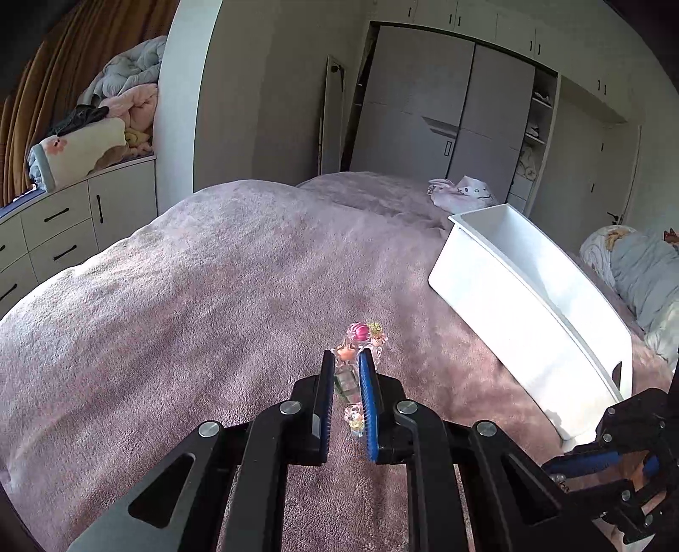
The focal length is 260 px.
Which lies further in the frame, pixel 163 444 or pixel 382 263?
pixel 382 263

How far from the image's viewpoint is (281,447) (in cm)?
6.3

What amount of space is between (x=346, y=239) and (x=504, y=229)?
0.793ft

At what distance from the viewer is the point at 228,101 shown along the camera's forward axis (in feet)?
2.620

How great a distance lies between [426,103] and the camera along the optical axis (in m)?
1.756

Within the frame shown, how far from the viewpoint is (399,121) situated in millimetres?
1933

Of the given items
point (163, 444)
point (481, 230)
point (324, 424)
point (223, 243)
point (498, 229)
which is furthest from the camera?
point (498, 229)

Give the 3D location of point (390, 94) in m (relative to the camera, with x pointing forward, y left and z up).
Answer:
(1.821, -0.438, 1.790)

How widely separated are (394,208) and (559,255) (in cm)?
46.3

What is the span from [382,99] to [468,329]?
241.3 cm

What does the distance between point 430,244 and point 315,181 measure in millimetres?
572

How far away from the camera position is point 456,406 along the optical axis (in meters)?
0.203

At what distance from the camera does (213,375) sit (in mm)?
168

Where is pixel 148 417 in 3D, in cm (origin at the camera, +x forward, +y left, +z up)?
(12.1, 12.6, -8.1)

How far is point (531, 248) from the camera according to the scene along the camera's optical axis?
12.03 inches

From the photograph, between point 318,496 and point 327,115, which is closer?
point 318,496

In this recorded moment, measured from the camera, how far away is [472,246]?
0.777 ft
